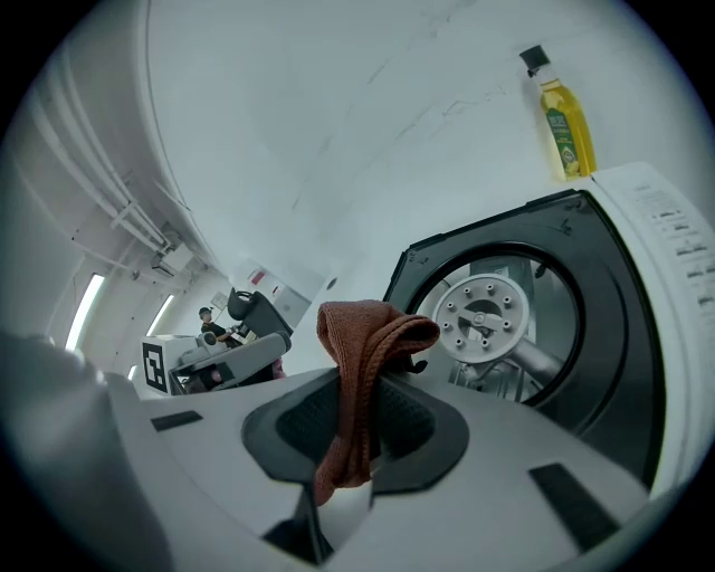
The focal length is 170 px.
The camera's distance to the spot at x=212, y=208 comes out to 902 millimetres.
The estimated depth of the spot at x=206, y=246 from the camera is 2114 millimetres.
The estimated depth of the spot at x=474, y=402 from the camera is 56 millimetres.
The 3D distance between the spot at x=474, y=402 and the spot at x=212, y=208 comes to 1488 millimetres.
Judging by eye, the spot at x=330, y=269 is 849 millimetres from the camera.
In this image, the depth of the spot at x=339, y=134 is roughly 294 millimetres.
